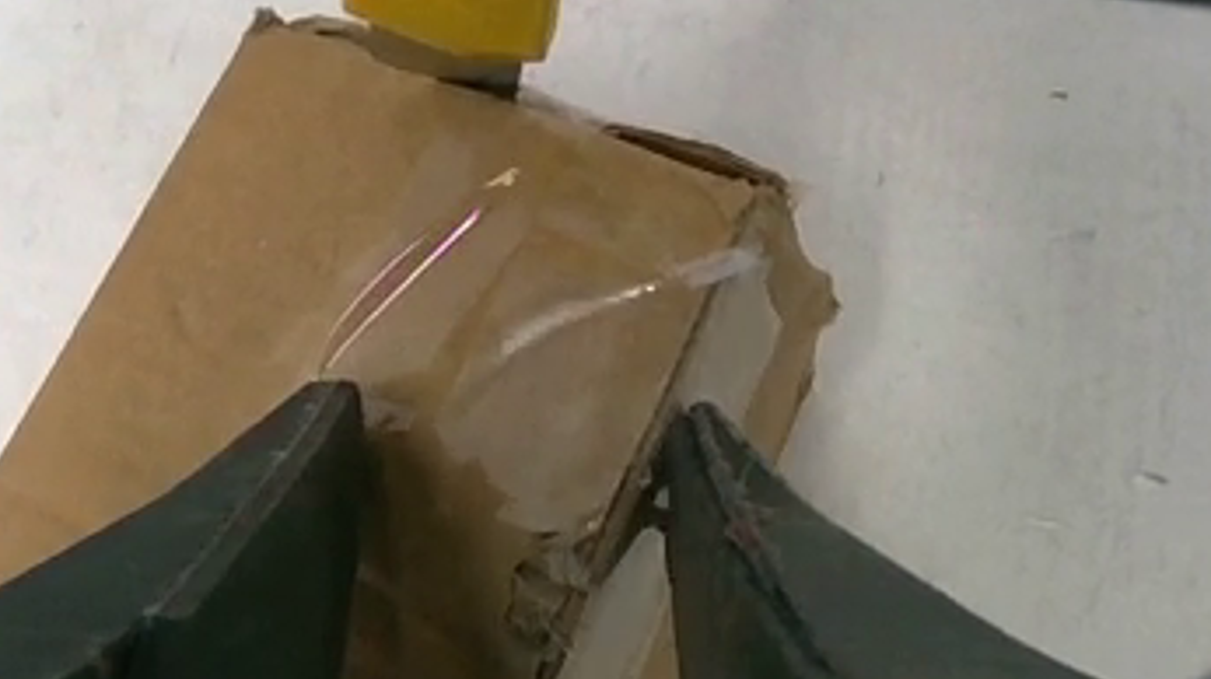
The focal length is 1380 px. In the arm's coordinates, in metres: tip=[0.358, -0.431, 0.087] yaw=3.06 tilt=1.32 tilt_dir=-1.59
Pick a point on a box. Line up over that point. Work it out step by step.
Box: pixel (530, 274)
Where the gripper would land: (510, 429)
Gap right in the image ~ 0.004 m
Gap up in the image ~ 0.016 m
Image right, in the arm's axes = (cos(yaw), sin(yaw)) = (cos(3.06), sin(3.06)) = (-0.997, 0.082)
Image up, in the arm's axes = (-sin(yaw), cos(yaw)) = (-0.082, -0.997)
Move = gap right * image right + gap up * image up = 0.004 * (-0.997, 0.082) + 0.016 * (-0.082, -0.997) = (-0.005, -0.016) m
Target = tip + move = (0.358, -0.431) + (-0.005, -0.016) = (0.353, -0.447) m
Distance to move = sqrt((-0.005)**2 + (-0.016)**2) = 0.017 m
Already lined up (within 0.02 m)? 0.017 < 0.02, so yes
